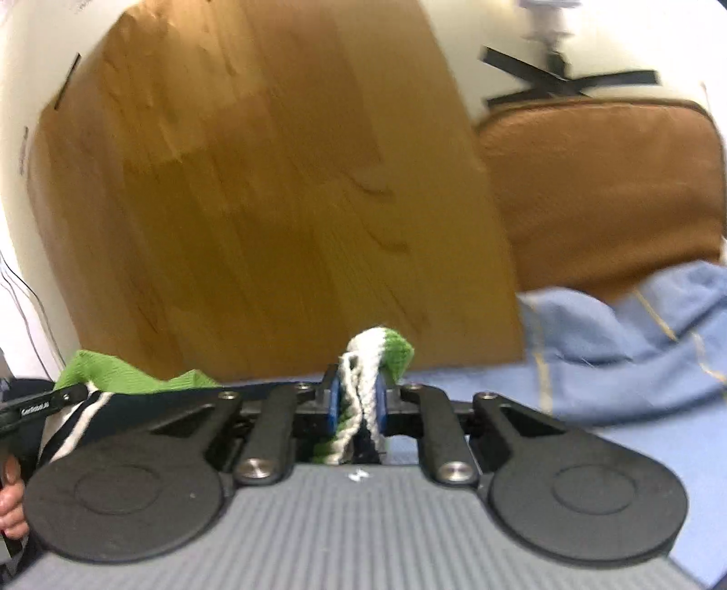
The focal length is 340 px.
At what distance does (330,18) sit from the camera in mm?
216

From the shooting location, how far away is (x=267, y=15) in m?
0.221

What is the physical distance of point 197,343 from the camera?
0.353 meters

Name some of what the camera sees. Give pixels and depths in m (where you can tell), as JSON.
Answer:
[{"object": "brown cushion", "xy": [605, 191], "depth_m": 0.214}, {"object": "light blue sheet", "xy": [614, 336], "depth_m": 0.222}, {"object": "garment", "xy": [380, 352]}]

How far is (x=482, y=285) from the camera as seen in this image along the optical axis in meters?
0.263

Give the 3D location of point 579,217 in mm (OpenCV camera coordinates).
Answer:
(172, -66, 226)

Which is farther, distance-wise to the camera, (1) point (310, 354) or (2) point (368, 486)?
(1) point (310, 354)

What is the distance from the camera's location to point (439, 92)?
0.224 metres

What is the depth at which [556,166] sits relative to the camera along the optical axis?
0.723ft

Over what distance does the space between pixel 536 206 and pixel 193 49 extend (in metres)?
0.358

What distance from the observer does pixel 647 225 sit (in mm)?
209

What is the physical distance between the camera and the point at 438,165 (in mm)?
244

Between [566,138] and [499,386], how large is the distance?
0.209m

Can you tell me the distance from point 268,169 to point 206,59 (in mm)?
145

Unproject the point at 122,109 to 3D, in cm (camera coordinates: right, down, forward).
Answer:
(-28.3, -22.5, 27.5)

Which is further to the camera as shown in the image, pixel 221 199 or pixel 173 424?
pixel 221 199

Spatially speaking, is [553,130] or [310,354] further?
[310,354]

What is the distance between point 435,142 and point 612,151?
5.99 inches
